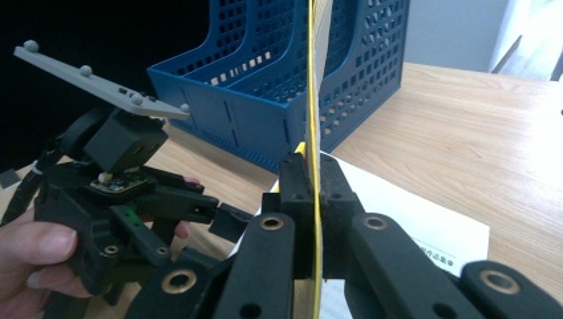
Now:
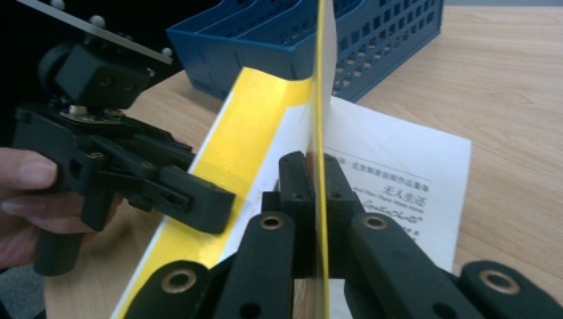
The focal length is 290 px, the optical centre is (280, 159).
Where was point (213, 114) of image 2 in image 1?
[194, 155]
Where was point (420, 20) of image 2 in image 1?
[385, 77]
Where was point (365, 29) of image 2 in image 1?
[344, 86]
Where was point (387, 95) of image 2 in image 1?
[361, 143]
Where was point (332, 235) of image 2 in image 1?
on the gripper
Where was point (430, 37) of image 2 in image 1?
[393, 91]
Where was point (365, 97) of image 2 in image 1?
[342, 145]
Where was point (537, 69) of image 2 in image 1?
[480, 127]
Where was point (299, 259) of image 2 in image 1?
on the gripper
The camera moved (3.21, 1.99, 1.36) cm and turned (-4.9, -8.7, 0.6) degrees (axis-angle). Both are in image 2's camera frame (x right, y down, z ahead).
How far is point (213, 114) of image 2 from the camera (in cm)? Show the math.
Same point in image 1: (194, 155)
Lens distortion: small
Without the rotation = (194, 155) rotated by (4.9, 8.7, -0.6) degrees = (240, 131)
Shift in x = 240 − 213 = 27 px
Pixels from centre = 240 − 280 = -40 px
Depth = (focal length × move right − pixels from centre × move ahead) / shift = (290 × 3.21 − (-40) × 1.36) / 27 = (930.9 − (-54.4)) / 27 = 985.3 / 27 = 36.5 cm
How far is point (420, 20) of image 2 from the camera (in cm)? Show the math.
Same point in image 1: (385, 77)
Lens distortion: small
Without the rotation = (385, 77) rotated by (4.9, 8.7, -0.6) degrees = (441, 41)
Shift in x = 441 − 420 = 21 px
Pixels from centre = 441 − 280 = 161 px
Depth = (focal length × move right − pixels from centre × move ahead) / shift = (290 × 3.21 − 161 × 1.36) / 21 = (930.9 − 218.96) / 21 = 711.94 / 21 = 33.9 cm
